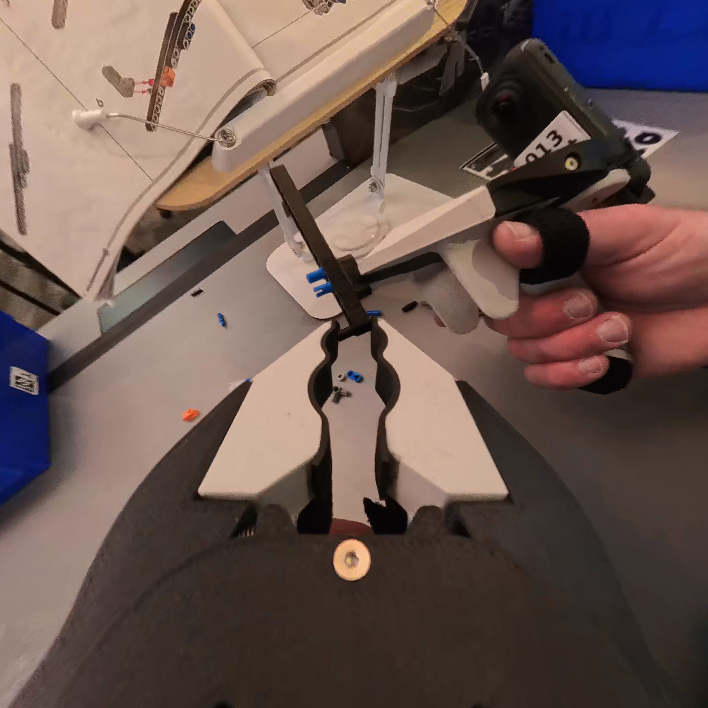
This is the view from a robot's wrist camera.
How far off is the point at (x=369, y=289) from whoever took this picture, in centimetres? ~14.2 centimetres.
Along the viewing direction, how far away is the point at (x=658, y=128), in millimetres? ~327 millimetres.
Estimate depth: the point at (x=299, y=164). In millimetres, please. ~532 millimetres.
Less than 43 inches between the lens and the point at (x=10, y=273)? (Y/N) N.
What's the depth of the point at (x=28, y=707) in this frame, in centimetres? ~3.9 centimetres.
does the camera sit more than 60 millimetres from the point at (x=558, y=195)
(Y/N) Y.
